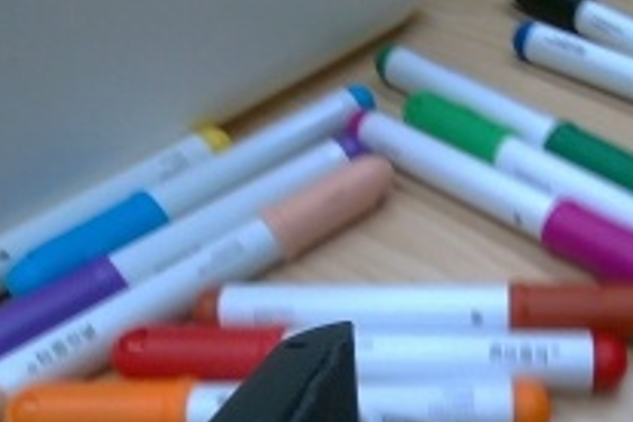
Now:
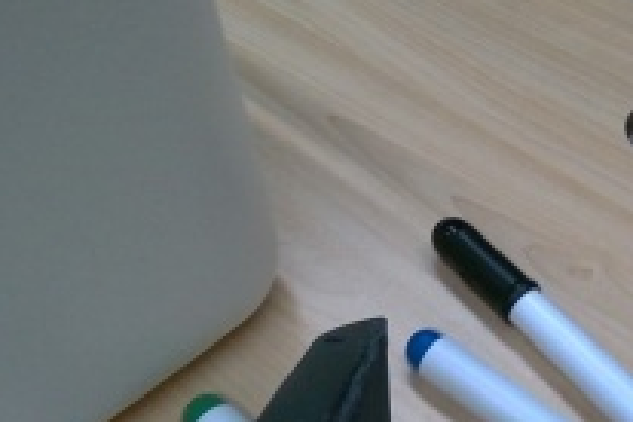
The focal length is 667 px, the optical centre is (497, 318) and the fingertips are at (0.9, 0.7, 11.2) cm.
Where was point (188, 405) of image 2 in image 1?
[377, 58]
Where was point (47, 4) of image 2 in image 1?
out of view
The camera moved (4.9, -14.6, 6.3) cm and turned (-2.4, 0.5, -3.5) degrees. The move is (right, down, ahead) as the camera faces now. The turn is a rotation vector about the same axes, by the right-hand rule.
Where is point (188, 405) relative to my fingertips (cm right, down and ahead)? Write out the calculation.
Match in image 1: (377, 58)
Lens distortion: small
Corrected for the turn = (377, 58) rotated by (2.4, -0.5, 3.5) degrees = (386, 18)
Parallax in y = 18 - 405 = -387 px
Pixels from centre = 18 - 318 = -300 px
Depth = (focal length × move down - pixels from centre × move ahead) / parallax = (667 × (-14.6) - (-300) × 6.3) / (-387) = (-9738.2 - (-1890)) / (-387) = -7848.2 / (-387) = 20.3 cm
Right of the camera = (x - centre x) × depth / focal length = (188 - 497) × 20.3 / 667 = -9.4 cm
Down from the camera = (y - centre y) × depth / focal length = (405 - 318) × 20.3 / 667 = 2.6 cm
Offset = (right, down, depth) - fingertips = (-9.4, 2.6, 20.3) - (0.9, 0.7, 11.2) = (-10.3, 1.9, 9.1) cm
If I closed now, would that point be between the fingertips? no
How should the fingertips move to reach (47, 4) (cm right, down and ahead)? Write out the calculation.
Match in image 1: out of view, so can't triangulate
Estimated depth ≈ 11.9 cm
Right of the camera = (x - centre x) × depth / focal length = (47 - 497) × 11.9 / 667 = -8.0 cm
Down from the camera = (y - centre y) × depth / focal length = (4 - 318) × 11.9 / 667 = -5.6 cm
Offset = (right, down, depth) - fingertips = (-8.0, -5.6, 11.9) - (0.9, 0.7, 11.2) = (-8.9, -6.3, 0.7) cm
If I closed now, would that point be between the fingertips? no
